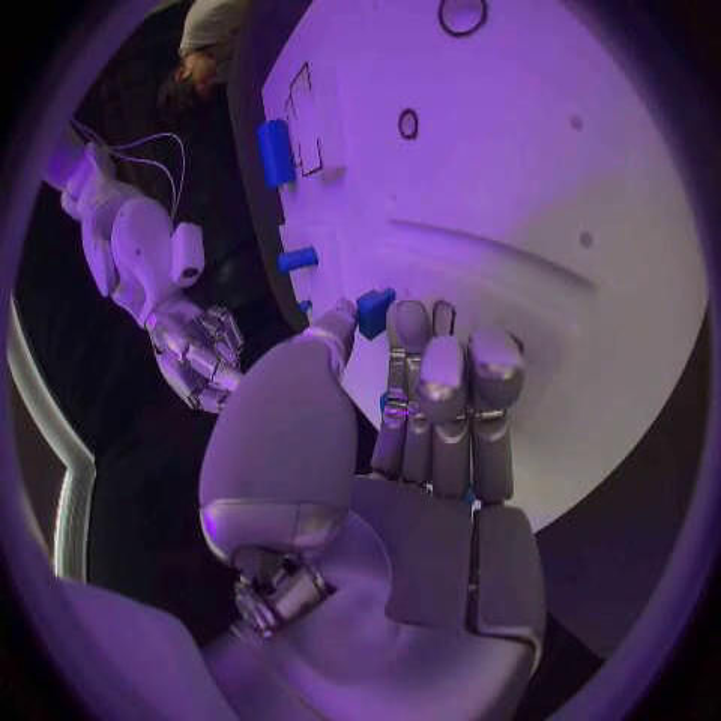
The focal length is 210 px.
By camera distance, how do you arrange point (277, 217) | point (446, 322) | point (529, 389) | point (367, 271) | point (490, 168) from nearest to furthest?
point (490, 168) → point (529, 389) → point (446, 322) → point (367, 271) → point (277, 217)

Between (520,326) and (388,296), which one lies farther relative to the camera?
(388,296)

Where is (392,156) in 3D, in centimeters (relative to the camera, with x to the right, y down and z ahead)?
(1.6, -8.9, 9.0)

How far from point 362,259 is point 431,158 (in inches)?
3.15

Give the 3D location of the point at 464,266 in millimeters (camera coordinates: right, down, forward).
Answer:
(48, -35, 85)

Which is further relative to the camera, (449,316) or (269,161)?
(269,161)

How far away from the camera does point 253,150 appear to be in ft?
0.942

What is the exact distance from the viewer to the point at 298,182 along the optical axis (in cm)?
19.1

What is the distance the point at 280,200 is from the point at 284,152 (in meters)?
0.100

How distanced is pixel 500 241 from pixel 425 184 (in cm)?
4.3

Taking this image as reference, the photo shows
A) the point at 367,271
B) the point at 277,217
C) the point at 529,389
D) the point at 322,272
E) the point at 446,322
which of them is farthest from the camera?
the point at 277,217

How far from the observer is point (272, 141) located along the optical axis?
0.156 meters

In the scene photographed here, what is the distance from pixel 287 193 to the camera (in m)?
0.222

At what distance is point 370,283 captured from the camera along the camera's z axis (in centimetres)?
14.8

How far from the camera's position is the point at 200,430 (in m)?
0.708

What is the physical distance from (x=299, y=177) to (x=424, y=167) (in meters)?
0.168

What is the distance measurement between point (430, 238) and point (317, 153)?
9.6 centimetres

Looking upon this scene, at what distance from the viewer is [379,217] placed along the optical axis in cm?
11.7

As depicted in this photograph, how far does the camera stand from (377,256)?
132 millimetres

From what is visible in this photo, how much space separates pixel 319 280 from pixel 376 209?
0.112m

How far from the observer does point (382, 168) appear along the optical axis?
0.100m

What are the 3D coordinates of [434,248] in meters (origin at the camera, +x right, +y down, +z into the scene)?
(0.036, -0.046, 0.095)

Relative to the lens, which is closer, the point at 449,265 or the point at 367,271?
the point at 449,265
